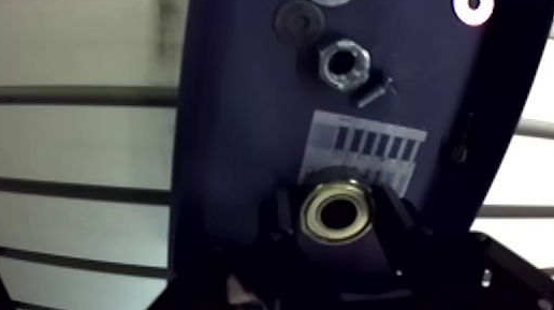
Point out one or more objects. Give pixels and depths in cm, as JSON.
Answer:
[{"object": "bearing", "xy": [338, 212], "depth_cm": 17.7}, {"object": "small screw", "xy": [374, 92], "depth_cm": 15.2}, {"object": "striped label", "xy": [363, 149], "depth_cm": 17.0}, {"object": "hex nut", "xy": [344, 63], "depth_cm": 14.7}, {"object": "dark washer", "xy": [299, 19], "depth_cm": 14.3}]

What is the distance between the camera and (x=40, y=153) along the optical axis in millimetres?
173

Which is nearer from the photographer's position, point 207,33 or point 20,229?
point 207,33

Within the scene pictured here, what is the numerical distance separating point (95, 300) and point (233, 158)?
0.445ft

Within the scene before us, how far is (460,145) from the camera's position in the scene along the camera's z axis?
165mm

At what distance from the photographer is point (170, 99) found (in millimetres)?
169

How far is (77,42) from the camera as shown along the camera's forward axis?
0.492ft

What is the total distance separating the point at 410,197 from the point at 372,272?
47 mm

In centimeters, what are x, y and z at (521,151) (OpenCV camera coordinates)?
(12.3, -0.2, 18.1)

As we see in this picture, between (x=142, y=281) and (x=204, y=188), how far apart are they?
8.0 centimetres

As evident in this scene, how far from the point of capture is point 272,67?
153mm

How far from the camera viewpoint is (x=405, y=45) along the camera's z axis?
150 millimetres

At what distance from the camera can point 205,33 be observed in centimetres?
13.9

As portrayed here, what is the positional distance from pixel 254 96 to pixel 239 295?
0.075 meters

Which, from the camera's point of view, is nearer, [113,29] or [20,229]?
[113,29]

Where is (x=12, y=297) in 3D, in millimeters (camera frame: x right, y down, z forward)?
(-176, 95, 222)

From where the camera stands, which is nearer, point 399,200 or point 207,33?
point 207,33

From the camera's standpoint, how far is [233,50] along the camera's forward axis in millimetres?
150
